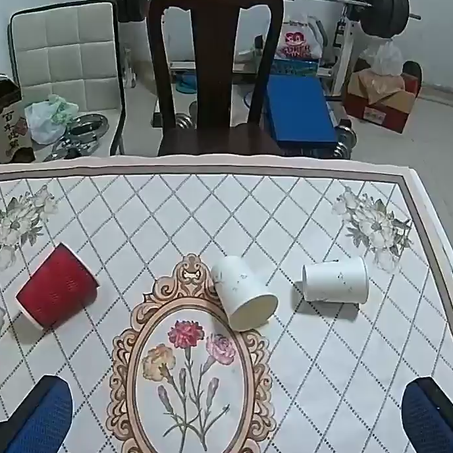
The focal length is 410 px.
Which side of the red cup at (61,285) is the inner side, facing the printed white cup at (247,303), in the image, right or left?
(A) left
(B) right
B

If I drag the printed white cup at (247,303) straight away from the red cup at (61,285), which way does it move in the image, right or left?
(A) right
(B) left
A

